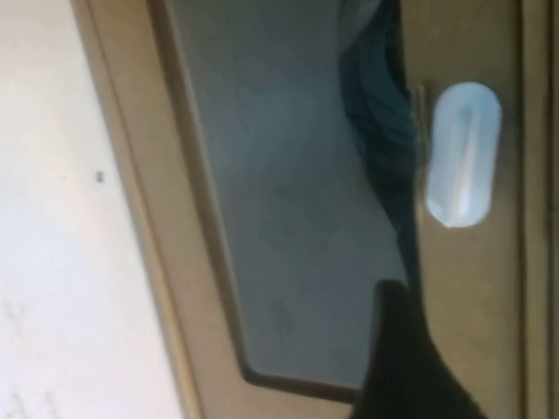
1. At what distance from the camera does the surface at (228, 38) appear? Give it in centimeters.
17.9 cm or so.
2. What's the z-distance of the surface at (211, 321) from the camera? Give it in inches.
Somewhere near 8.6 in.
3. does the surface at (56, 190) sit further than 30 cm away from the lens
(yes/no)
No
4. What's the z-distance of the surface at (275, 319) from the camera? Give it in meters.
It's about 0.206 m away.
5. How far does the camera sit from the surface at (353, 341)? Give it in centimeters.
Looks like 19.4 cm.
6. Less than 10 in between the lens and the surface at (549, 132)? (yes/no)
Yes
